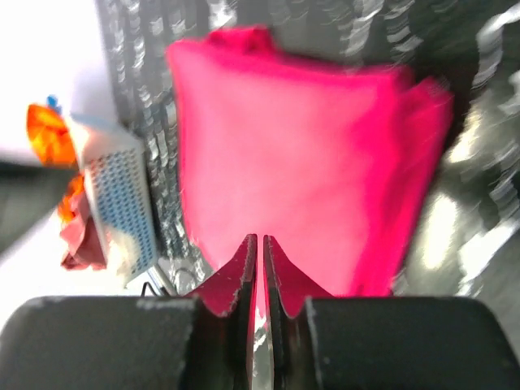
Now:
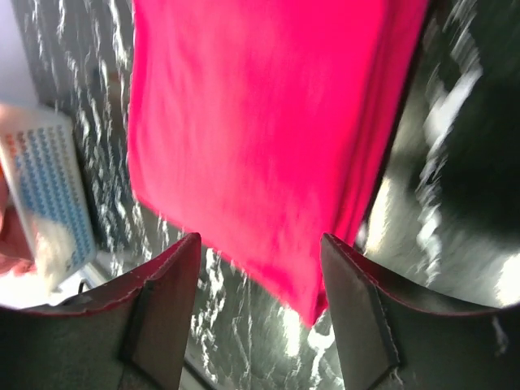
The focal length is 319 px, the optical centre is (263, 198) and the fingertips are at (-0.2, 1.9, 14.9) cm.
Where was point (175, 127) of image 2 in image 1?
[223, 192]
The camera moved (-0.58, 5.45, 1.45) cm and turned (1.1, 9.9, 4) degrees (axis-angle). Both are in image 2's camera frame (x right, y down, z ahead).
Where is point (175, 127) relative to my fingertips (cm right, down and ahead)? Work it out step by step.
Same point in image 1: (223, 192)
Lens distortion: small
Without the rotation = (223, 192) rotated by (-1.1, -9.9, -4) degrees = (165, 203)
Disparity in y = 203 - 127 = 76 px
Pixels from centre = 203 - 198 = 5 px
Depth = (focal length * move down - pixels from centre * move ahead) / disparity = (319 * 5.45 - 5 * 1.45) / 76 = (1738.55 - 7.25) / 76 = 1731.3 / 76 = 22.8 cm
Right of the camera = (x - centre x) * depth / focal length = (175 - 263) * 22.8 / 319 = -6.3 cm
Down from the camera = (y - centre y) * depth / focal length = (127 - 198) * 22.8 / 319 = -5.1 cm
From the fingertips = (right, down, depth) - fingertips = (-6.3, -5.1, 22.8) - (-0.2, 1.9, 14.9) = (-6.1, -7.0, 7.9) cm
Is that point where the fingertips would close? no
